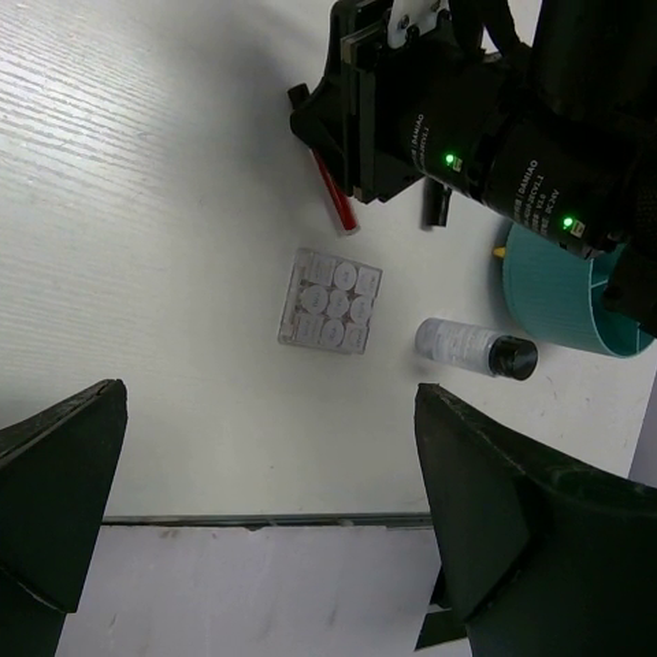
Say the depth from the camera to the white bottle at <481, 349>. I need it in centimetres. The camera is 38.7 centimetres from the white bottle at <481, 349>.
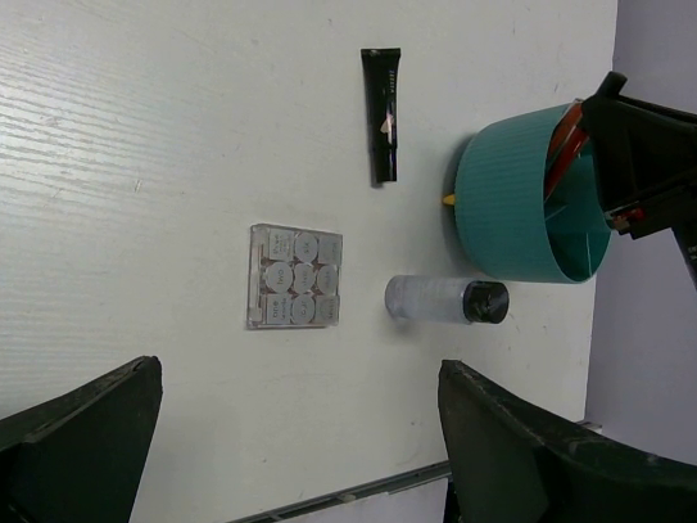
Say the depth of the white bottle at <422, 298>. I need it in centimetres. The camera is 38.1 centimetres from the white bottle at <422, 298>.
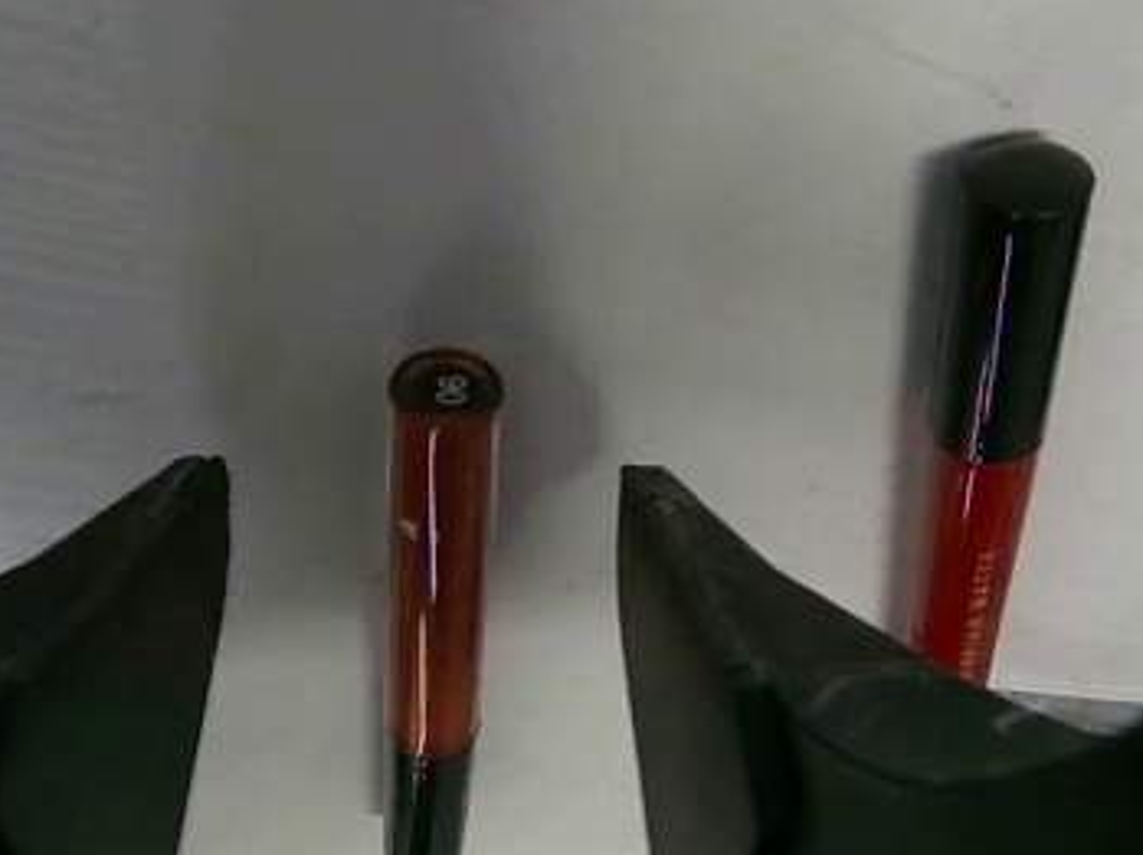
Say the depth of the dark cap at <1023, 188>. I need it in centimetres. The camera is 13.1 centimetres from the dark cap at <1023, 188>.
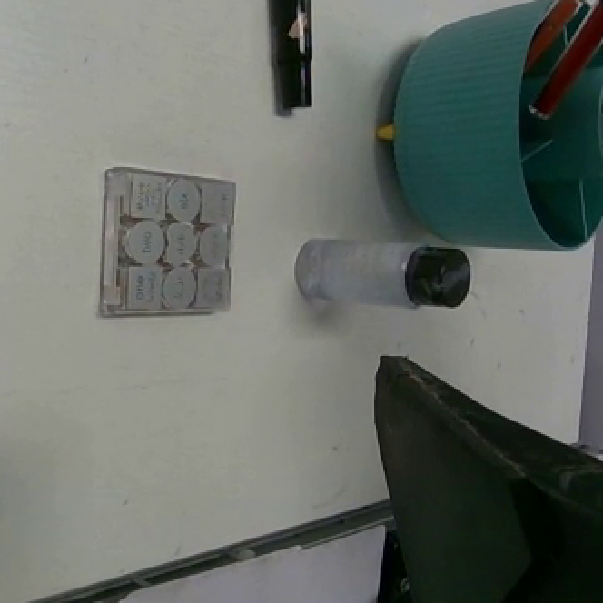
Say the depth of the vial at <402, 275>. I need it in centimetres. The camera is 35.6 centimetres from the vial at <402, 275>.
